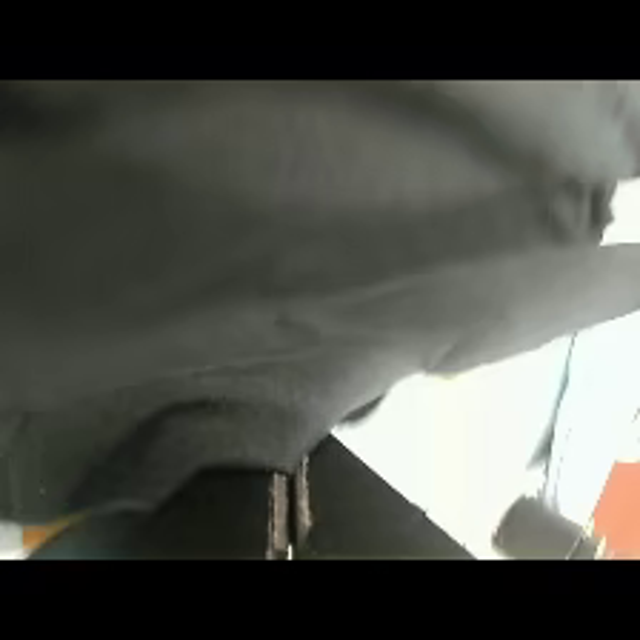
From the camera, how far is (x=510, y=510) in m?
0.681

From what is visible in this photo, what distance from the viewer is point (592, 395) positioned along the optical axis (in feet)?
2.526

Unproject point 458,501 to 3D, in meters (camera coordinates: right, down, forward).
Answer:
(0.136, 0.145, 0.582)

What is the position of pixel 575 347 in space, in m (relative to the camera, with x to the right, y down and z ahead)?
(0.280, 0.016, 0.692)

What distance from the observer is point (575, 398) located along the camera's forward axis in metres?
0.740

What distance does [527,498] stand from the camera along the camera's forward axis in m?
0.692

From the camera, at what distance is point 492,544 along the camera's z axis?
2.227ft

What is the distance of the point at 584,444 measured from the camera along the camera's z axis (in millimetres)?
806

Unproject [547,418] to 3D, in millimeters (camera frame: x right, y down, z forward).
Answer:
(257, 91, 709)

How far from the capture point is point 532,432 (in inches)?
27.05

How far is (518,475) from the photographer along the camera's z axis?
2.302ft

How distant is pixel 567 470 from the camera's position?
79.2 cm
